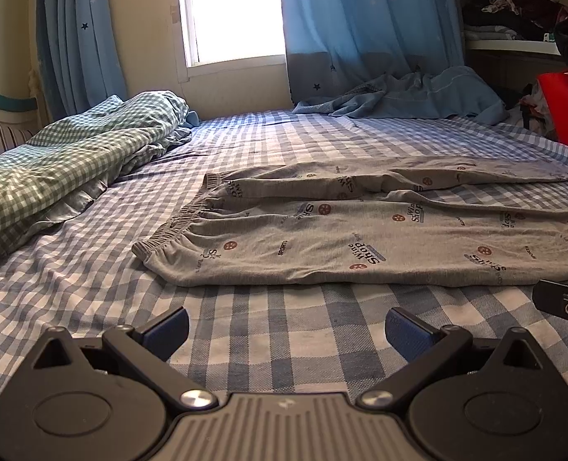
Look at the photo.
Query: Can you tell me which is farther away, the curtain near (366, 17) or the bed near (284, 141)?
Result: The curtain
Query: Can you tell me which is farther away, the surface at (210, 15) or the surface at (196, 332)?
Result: The surface at (210, 15)
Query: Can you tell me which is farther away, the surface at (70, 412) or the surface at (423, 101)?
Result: The surface at (423, 101)
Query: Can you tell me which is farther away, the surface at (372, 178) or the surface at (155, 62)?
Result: The surface at (155, 62)
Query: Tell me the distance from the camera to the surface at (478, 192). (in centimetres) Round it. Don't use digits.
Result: Forty-two centimetres
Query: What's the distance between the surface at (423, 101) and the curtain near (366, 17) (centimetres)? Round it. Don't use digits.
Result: Fifty-four centimetres
